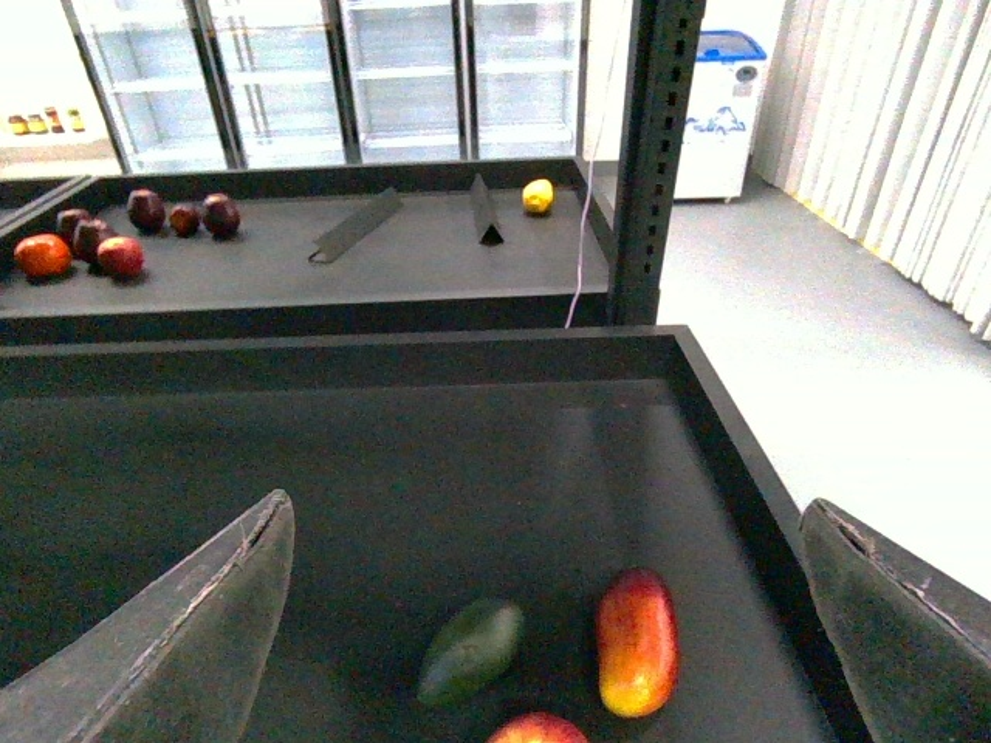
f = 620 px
Straight-line distance, gripper fingertips to the elongated red-yellow fruit seen at <635, 618> (inches)?
=> About 16.6 inches
